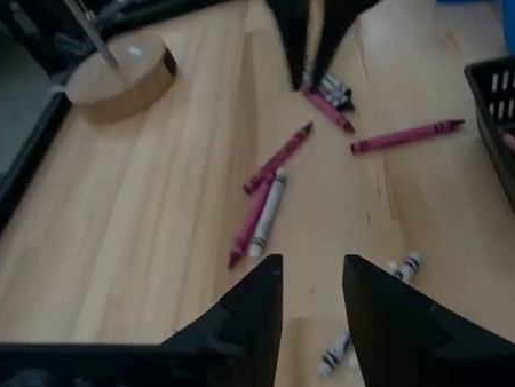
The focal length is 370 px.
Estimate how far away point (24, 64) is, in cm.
302.5
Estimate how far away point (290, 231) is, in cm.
28.3
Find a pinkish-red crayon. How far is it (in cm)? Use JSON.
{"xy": [442, 127], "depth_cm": 29.7}
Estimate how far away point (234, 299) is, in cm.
7.5
